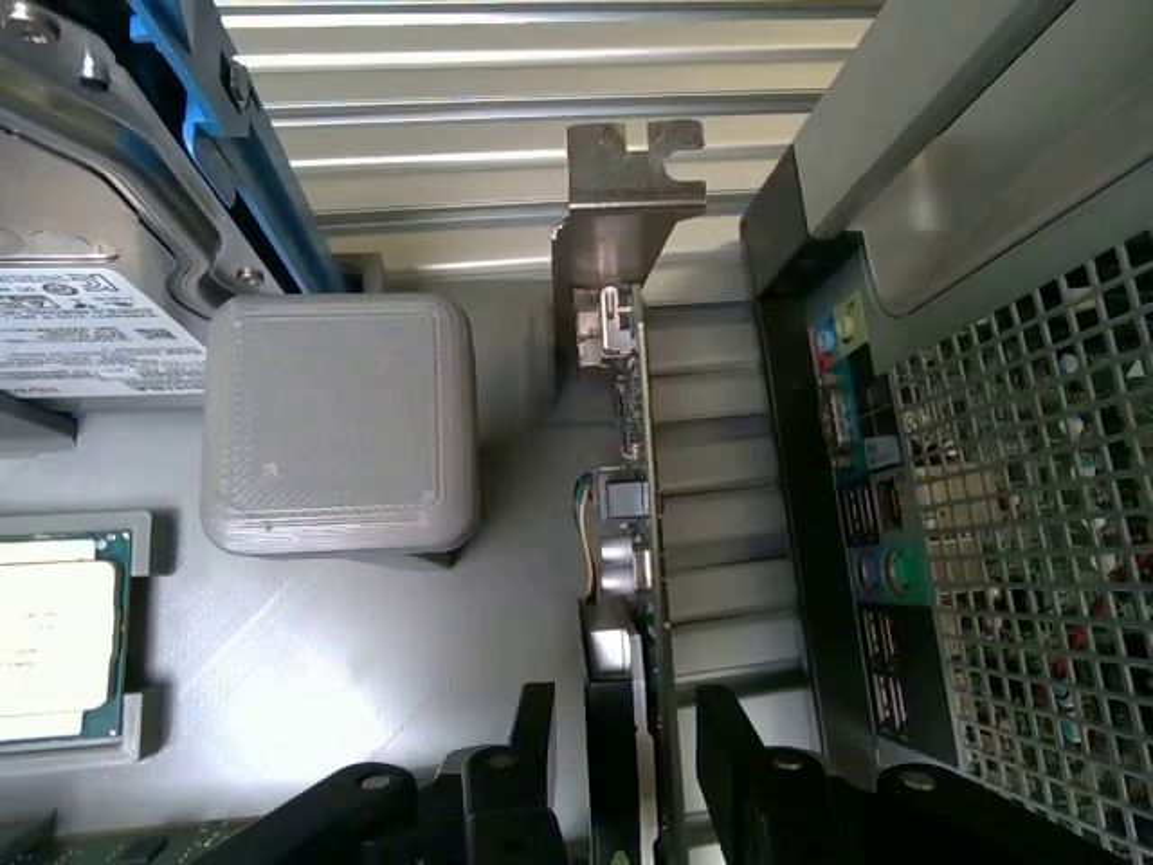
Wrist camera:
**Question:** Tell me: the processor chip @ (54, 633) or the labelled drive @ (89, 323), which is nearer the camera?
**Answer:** the labelled drive

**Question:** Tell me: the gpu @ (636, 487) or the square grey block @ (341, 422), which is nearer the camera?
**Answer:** the square grey block

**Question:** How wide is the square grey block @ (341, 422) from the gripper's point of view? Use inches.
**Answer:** about 1.1 inches

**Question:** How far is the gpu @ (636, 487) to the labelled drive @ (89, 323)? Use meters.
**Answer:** about 0.112 meters

